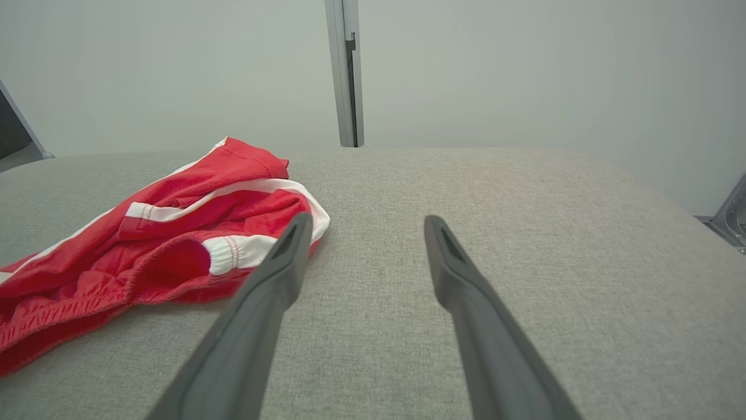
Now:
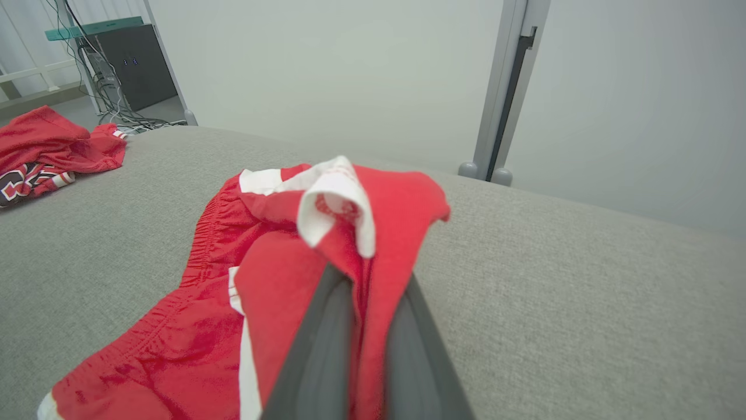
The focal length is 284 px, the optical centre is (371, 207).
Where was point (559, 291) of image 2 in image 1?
[366, 186]
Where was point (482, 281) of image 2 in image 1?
[318, 191]
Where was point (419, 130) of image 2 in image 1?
[290, 127]
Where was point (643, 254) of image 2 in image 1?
[424, 160]
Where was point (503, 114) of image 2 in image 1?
[352, 102]
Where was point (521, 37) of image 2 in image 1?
[346, 41]
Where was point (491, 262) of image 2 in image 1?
[326, 181]
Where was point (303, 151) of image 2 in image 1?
[178, 151]
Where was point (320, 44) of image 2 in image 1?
[180, 63]
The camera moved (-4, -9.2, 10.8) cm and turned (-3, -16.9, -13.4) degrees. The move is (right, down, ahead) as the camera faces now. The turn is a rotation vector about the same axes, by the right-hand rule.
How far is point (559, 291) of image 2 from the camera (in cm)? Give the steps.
Same point in image 1: (366, 186)
Lens distortion: small
Corrected for the turn = (366, 186) rotated by (3, 16.9, 13.4) degrees = (458, 179)
Parallax in y = 179 − 291 = -112 px
Pixels from centre = 179 − 207 = -28 px
Depth = (focal length × move down − pixels from centre × move ahead) ÷ parallax = (284 × (-9.2) − (-28) × 10.8) ÷ (-112) = (-2612.8 − (-302.4)) ÷ (-112) = -2310.4 ÷ (-112) = 20.6 cm
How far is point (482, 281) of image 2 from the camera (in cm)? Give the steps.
Same point in image 1: (318, 191)
Lens distortion: small
Corrected for the turn = (318, 191) rotated by (3, 16.9, 13.4) degrees = (409, 174)
Parallax in y = 174 − 281 = -107 px
Pixels from centre = 174 − 207 = -33 px
Depth = (focal length × move down − pixels from centre × move ahead) ÷ parallax = (284 × (-9.2) − (-33) × 10.8) ÷ (-107) = (-2612.8 − (-356.4)) ÷ (-107) = -2256.4 ÷ (-107) = 21.1 cm
